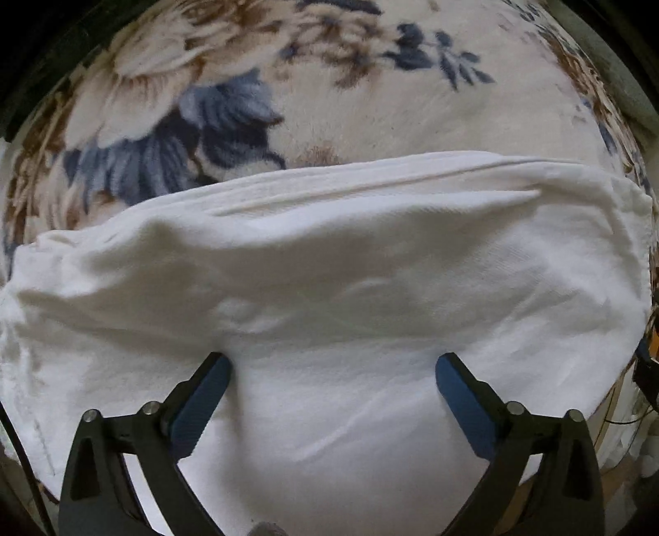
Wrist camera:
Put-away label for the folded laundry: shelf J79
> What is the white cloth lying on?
The white cloth is lying on the flower-patterned fabric.
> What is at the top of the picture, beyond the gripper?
It is a beige fabric with a floral pattern, like a blanket or cover.
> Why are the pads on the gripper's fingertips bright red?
They aren't red; the pads on the gripper's fingertips are dark blue.
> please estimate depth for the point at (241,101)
9.3 cm.
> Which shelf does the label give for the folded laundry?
Shelf J79
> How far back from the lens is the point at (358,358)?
10.2 cm.
